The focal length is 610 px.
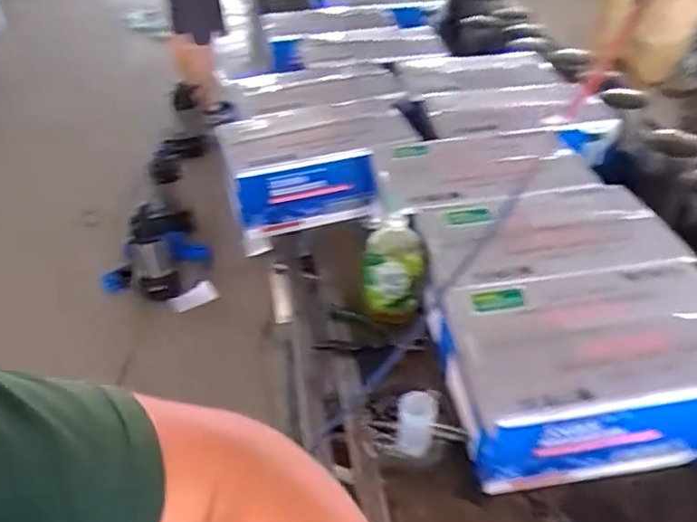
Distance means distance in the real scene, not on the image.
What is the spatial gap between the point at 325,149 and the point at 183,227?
1537 mm

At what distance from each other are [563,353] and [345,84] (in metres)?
0.971

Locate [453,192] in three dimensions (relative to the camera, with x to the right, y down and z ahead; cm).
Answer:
(19.5, -12.9, 114.0)

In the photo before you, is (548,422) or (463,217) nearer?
(548,422)

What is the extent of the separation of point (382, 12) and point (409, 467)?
66.47 inches

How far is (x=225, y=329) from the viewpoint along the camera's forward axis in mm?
2367

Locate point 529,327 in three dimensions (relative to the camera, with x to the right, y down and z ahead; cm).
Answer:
(25.9, 9.4, 87.4)

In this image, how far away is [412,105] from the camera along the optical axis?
57.18 inches

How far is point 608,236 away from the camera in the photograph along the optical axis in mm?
1017

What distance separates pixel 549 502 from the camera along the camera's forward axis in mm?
837

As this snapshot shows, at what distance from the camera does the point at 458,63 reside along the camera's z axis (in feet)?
5.637

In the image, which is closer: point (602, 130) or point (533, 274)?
point (533, 274)

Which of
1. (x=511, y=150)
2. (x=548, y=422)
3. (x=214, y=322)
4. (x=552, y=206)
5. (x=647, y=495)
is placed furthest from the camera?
(x=214, y=322)

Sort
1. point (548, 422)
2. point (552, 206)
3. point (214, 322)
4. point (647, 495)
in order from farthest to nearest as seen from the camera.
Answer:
point (214, 322)
point (552, 206)
point (647, 495)
point (548, 422)

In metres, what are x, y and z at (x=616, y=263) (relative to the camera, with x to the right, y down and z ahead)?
(0.422, 0.004, 0.960)

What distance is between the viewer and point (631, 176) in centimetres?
136.9

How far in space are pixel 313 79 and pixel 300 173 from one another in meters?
0.389

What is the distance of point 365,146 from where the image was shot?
134.7cm

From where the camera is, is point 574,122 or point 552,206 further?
point 574,122

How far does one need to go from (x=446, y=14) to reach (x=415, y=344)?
1485 mm

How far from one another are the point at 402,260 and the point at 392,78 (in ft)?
2.401

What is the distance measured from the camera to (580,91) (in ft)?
4.665

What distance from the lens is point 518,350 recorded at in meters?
0.847
